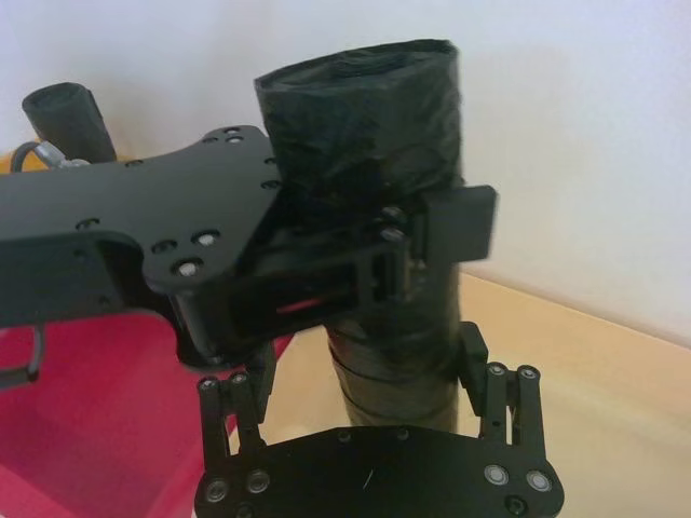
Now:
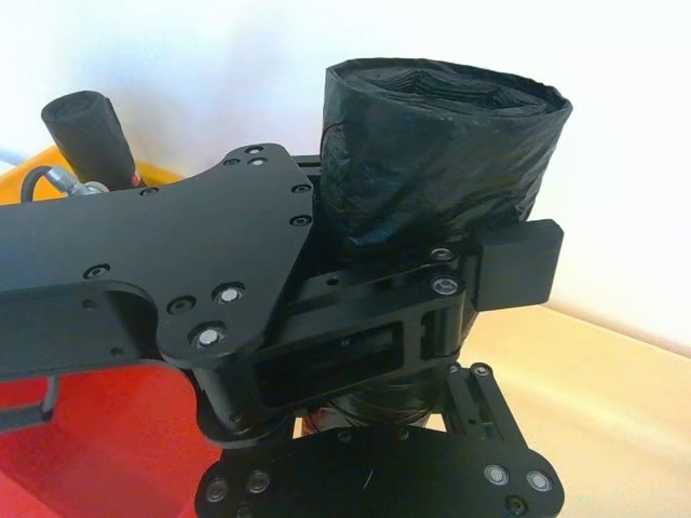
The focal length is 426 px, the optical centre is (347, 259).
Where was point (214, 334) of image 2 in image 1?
[192, 266]
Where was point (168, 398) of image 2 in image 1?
[155, 385]
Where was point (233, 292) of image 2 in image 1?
[209, 238]
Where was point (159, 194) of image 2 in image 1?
[143, 165]
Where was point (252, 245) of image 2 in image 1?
[229, 200]
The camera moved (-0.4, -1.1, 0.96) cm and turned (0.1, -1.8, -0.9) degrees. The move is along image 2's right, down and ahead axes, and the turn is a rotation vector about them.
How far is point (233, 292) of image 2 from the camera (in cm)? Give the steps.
In image 1: (209, 238)
Lens distortion: small
Corrected for the turn = (209, 238) rotated by (-0.1, 1.8, 0.9) degrees = (224, 237)
Disparity in y = 237 - 292 = -55 px
Pixels from centre = 237 - 259 = -22 px
Depth = (focal length * move down - pixels from centre * move ahead) / disparity = (426 * (-1.1) - (-22) * 0.96) / (-55) = (-468.6 - (-21.12)) / (-55) = -447.48 / (-55) = 8.1 cm
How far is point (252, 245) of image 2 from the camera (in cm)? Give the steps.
In image 1: (229, 200)
Lens distortion: small
Corrected for the turn = (229, 200) rotated by (-0.1, 1.8, 0.9) degrees = (244, 200)
Disparity in y = 200 - 245 = -45 px
Pixels from centre = 200 - 259 = -59 px
Depth = (focal length * move down - pixels from centre * move ahead) / disparity = (426 * (-1.1) - (-59) * 0.96) / (-45) = (-468.6 - (-56.64)) / (-45) = -411.96 / (-45) = 9.2 cm
